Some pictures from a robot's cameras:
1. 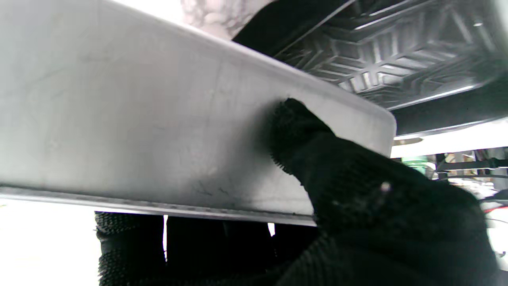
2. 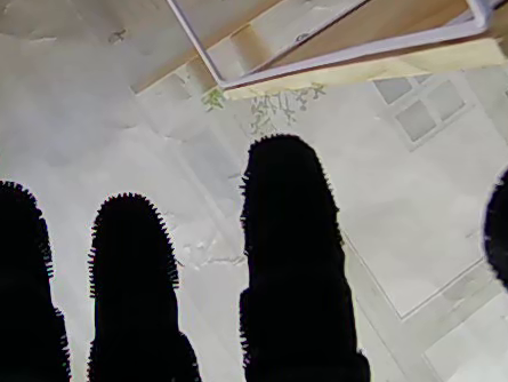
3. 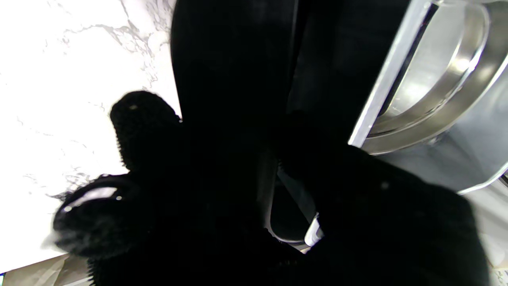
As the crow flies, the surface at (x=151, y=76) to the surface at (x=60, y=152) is 15.7 centimeters.
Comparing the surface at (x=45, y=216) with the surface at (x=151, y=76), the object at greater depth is the surface at (x=45, y=216).
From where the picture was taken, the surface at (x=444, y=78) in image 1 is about 29.3 centimeters away.
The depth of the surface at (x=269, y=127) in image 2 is 68.8 centimeters.
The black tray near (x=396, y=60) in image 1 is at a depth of 26.4 centimeters.
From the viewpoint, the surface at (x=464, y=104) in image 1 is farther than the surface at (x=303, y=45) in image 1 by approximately 7.3 centimeters.
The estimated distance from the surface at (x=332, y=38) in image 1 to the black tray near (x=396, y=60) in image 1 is 9.7 centimeters.
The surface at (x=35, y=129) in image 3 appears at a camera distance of 23.3 centimeters.
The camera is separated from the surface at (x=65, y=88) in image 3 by 21.2 centimeters.
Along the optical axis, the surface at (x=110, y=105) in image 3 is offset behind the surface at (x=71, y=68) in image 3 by 4.4 centimeters.
